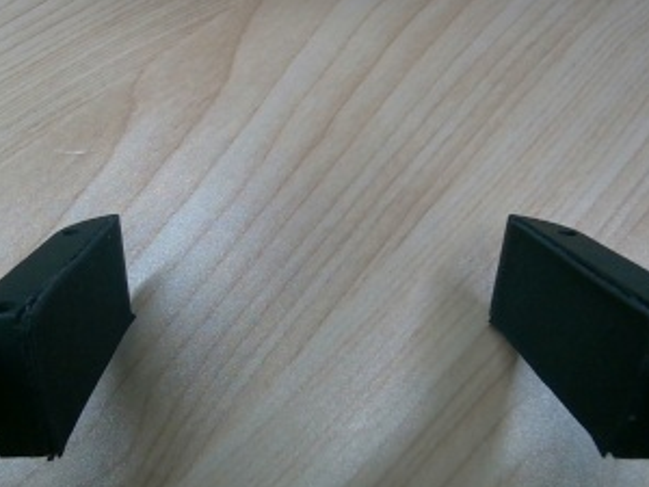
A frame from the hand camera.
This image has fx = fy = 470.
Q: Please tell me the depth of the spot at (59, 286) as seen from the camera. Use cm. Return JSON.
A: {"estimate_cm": 6.4}
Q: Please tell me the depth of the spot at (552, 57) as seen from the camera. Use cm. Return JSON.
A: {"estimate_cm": 14.5}
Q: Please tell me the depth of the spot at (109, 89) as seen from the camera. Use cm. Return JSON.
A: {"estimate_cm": 12.4}
